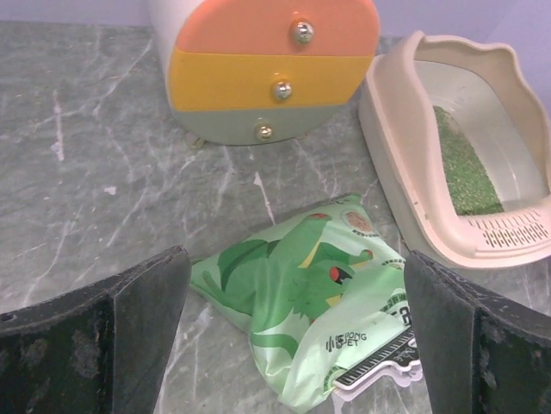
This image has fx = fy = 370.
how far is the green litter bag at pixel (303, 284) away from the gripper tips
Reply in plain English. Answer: From the fingertips, the distance to the green litter bag comes to 22.3 cm.
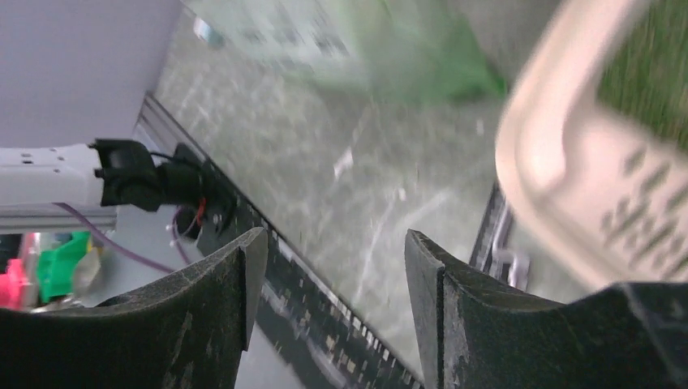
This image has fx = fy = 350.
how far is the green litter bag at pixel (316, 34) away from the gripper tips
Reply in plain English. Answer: From the fingertips, the distance to the green litter bag comes to 14.5 cm.
